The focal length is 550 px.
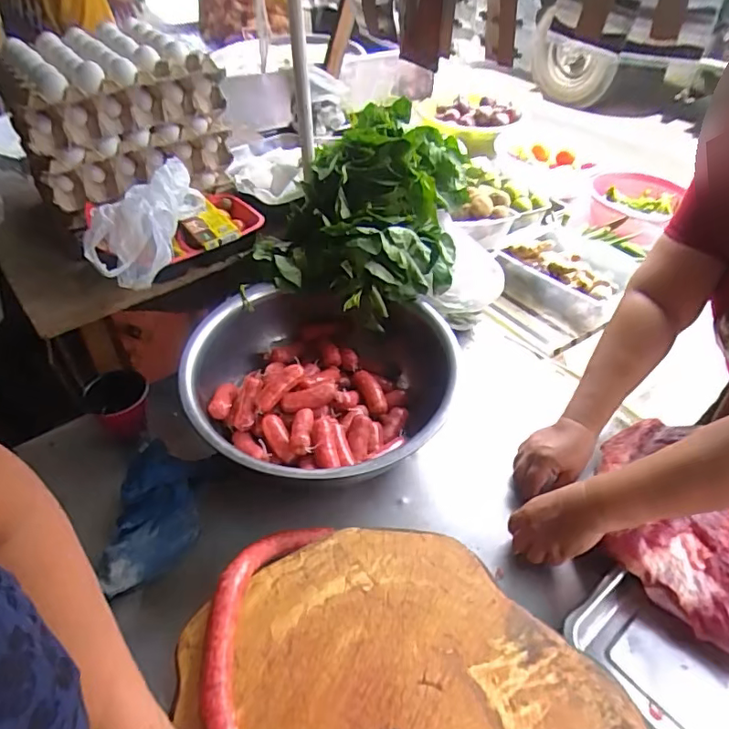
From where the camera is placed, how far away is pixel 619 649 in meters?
0.595

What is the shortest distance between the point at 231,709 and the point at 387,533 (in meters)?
0.222

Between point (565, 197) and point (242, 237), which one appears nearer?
point (242, 237)

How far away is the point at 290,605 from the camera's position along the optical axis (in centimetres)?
54.9

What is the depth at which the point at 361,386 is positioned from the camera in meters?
0.813

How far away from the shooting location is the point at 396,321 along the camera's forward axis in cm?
84.6

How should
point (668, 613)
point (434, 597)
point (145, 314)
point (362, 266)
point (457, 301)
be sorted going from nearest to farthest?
point (434, 597), point (668, 613), point (362, 266), point (457, 301), point (145, 314)

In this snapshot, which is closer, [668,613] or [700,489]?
[700,489]

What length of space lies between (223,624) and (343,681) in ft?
0.407

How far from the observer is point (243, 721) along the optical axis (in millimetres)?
484

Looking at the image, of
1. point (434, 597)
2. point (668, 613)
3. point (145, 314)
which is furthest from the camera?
point (145, 314)

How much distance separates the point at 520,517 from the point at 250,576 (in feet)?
1.040

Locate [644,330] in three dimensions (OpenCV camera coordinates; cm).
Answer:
(37.6, -4.6, 73.3)

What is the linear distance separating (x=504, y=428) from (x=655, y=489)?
13.91 inches

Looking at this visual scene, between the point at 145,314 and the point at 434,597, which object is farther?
the point at 145,314

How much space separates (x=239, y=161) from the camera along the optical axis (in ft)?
3.498

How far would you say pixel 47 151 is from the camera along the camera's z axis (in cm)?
77.6

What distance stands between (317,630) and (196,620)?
119mm

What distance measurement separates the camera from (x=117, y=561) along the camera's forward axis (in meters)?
0.656

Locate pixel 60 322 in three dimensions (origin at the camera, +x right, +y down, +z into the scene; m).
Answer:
(-0.431, -0.059, 0.775)

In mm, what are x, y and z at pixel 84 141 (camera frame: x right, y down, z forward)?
(-405, -323, 791)

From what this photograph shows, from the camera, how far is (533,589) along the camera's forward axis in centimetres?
67.6

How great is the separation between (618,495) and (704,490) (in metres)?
0.081
